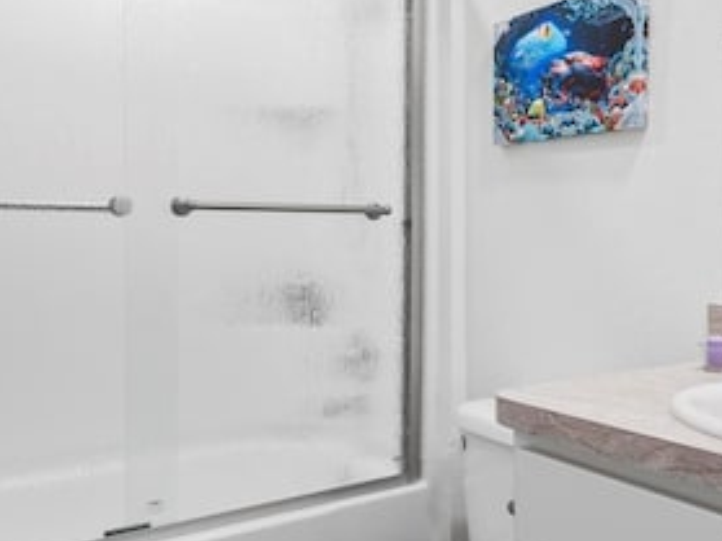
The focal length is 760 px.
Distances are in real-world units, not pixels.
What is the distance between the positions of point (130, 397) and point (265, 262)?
1.41ft

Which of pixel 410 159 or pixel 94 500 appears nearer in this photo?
pixel 94 500

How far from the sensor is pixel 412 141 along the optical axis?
1995 millimetres

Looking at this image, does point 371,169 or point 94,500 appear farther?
point 371,169

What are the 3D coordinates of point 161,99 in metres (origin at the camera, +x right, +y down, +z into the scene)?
(-0.44, -0.39, 1.71)

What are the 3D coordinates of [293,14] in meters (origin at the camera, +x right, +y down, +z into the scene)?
(-0.16, -0.64, 1.86)

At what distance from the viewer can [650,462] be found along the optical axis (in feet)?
2.63

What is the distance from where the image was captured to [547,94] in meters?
1.64

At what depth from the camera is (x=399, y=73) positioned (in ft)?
6.53

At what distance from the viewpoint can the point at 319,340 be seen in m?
1.93

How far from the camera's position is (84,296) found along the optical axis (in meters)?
1.66

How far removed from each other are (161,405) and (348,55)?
0.97m

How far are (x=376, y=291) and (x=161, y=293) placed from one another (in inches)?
21.6

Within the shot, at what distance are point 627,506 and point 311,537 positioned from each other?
1.08 meters

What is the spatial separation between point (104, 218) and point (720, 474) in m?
1.34

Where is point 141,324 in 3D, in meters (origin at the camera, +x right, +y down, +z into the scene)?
(-0.48, 0.12, 1.72)

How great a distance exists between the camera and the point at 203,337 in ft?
5.87

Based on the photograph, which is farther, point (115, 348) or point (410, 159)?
point (410, 159)

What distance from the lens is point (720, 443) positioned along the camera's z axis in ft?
2.52

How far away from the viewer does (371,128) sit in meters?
1.96

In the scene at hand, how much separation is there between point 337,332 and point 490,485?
1.89 feet
